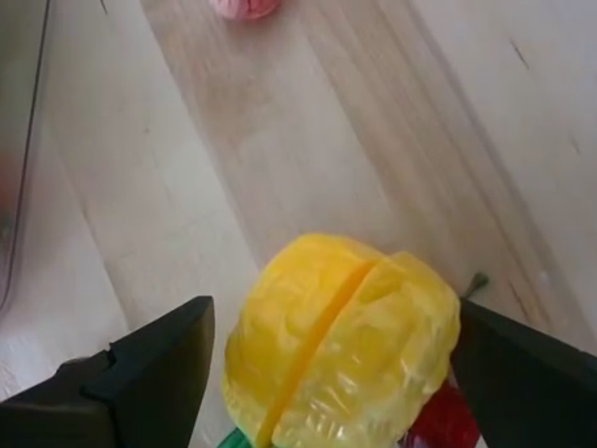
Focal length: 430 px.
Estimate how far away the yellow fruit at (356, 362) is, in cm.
9.4
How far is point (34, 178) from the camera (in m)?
0.143
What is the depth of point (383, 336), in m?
0.086
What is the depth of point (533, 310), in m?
0.119
